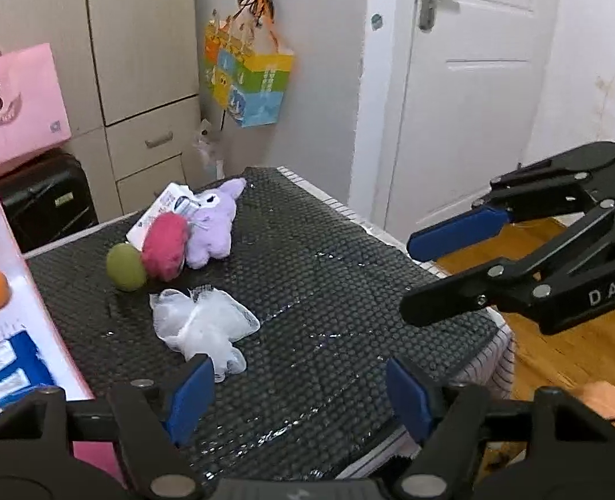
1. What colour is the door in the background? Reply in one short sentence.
The door is white.
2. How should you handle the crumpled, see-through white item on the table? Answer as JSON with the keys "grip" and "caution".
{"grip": "Pinch a raised fold gently between your fingertips and lift slowly.", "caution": "It looks thin and flimsy, so avoid pulling hard or letting it snag."}
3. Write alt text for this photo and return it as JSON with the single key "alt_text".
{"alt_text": "Robot grippers over a table with a dark quilted cover, holding a few soft items and a crumpled sheer piece of material, with cabinets and a door behind."}
4. So how far is the pale purple plush toy seen at [213, 230] from the round olive-green soft ball seen at [126, 267]?
Approx. 9.5 cm.
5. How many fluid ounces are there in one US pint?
16 US fluid ounces
